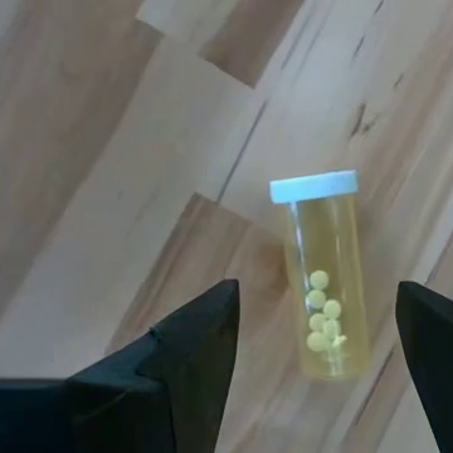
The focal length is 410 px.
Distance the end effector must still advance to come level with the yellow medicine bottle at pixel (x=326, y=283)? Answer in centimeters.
roughly 2.8 cm
